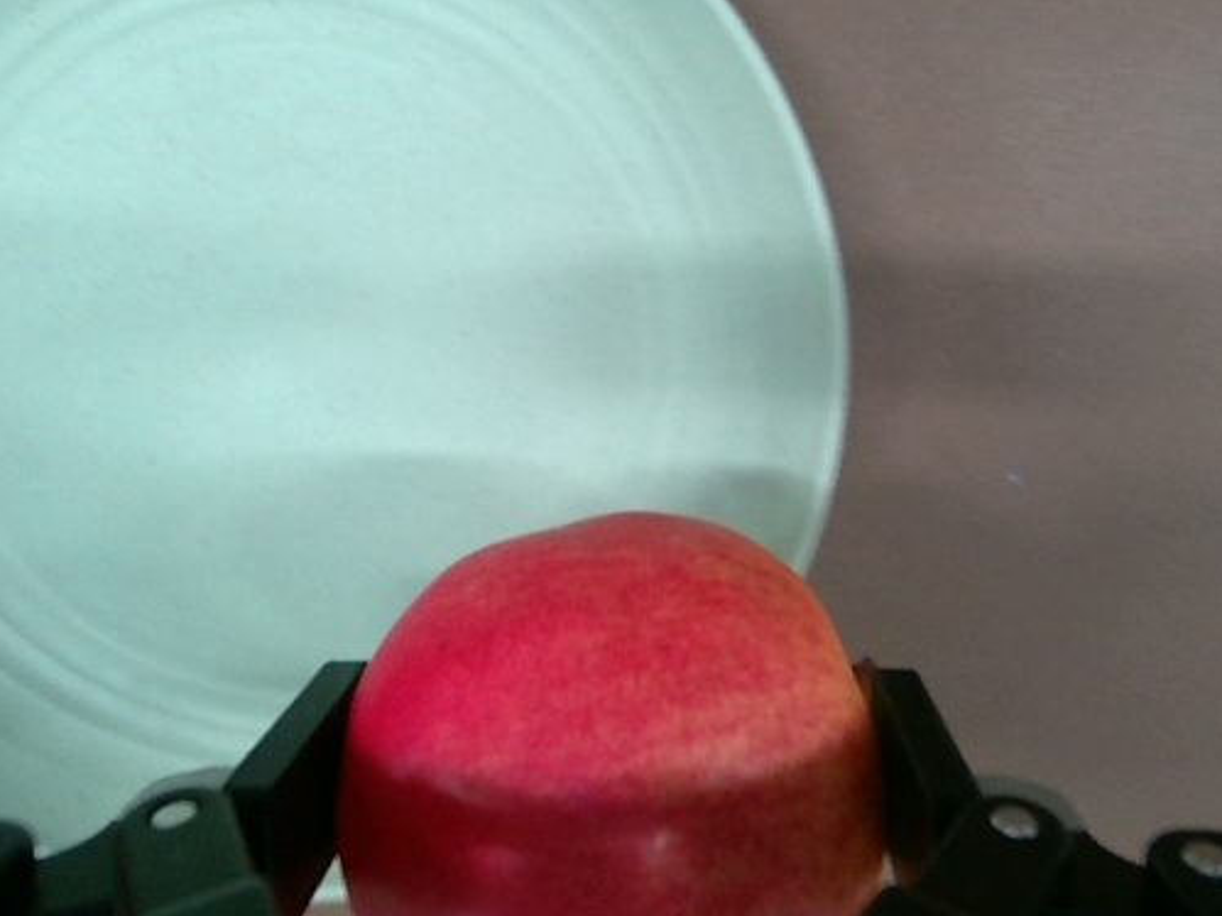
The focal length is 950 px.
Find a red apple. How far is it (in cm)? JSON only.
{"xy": [608, 726], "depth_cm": 11.4}
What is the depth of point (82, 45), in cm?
18.8
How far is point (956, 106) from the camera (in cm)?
20.8
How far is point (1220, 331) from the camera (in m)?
0.221
